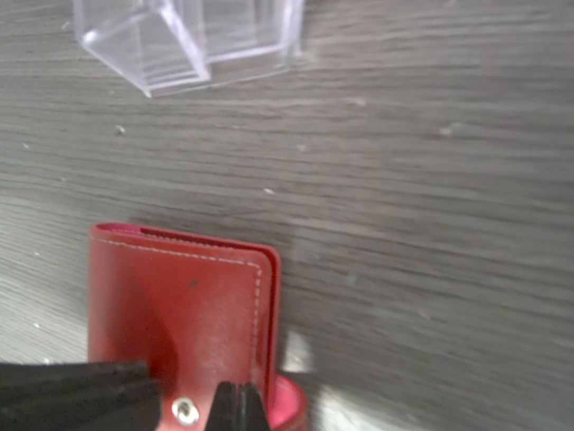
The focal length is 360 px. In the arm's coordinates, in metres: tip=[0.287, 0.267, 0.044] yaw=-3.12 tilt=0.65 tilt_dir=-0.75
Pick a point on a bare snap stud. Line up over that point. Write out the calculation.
Bare snap stud: pixel (184, 412)
Where the gripper would land: (265, 369)
Error right in the picture ~ -0.023 m
Error up in the picture ~ -0.014 m
Picture right, in the arm's axes = (cos(yaw), sin(yaw)) = (cos(-3.12), sin(-3.12)) = (-1.000, -0.022)
Picture up, in the arm's axes = (-sin(yaw), cos(yaw)) = (0.022, -1.000)
Move = error right * picture right + error up * picture up = -0.023 * (-1.000, -0.022) + (-0.014) * (0.022, -1.000) = (0.023, 0.015) m
Goal = tip + move = (0.287, 0.267) + (0.023, 0.015) = (0.310, 0.282) m
Distance to move = sqrt(0.023**2 + 0.015**2) = 0.027 m
Lined up already (within 0.02 m)? 0.027 >= 0.02, so no
